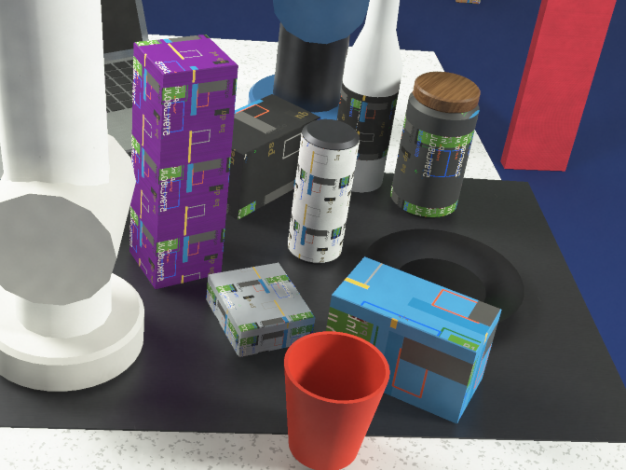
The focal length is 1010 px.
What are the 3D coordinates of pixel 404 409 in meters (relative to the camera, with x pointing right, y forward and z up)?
(0.075, 0.823, -0.142)

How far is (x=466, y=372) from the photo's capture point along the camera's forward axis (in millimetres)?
786

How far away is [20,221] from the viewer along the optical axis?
2.339 feet

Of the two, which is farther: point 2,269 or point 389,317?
point 389,317

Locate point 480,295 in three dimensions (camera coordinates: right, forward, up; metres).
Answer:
(0.159, 0.958, -0.057)

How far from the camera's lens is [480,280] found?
38.52 inches

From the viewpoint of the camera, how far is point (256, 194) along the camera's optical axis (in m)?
1.028

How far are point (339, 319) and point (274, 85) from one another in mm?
443

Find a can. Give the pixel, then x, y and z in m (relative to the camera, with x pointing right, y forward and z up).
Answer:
[322,190], at (0.009, 0.923, 0.040)

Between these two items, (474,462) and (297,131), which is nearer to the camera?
(474,462)

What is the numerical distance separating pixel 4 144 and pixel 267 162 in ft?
1.146

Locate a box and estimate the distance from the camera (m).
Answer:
[417, 335], 0.791 m

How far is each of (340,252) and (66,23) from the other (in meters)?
0.408

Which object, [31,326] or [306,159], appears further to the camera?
[306,159]

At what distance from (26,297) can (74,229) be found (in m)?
0.073

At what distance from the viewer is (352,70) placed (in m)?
1.025

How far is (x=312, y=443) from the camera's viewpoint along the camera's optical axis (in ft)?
2.423

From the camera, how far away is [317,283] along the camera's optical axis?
0.950m

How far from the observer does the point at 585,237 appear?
2.714m
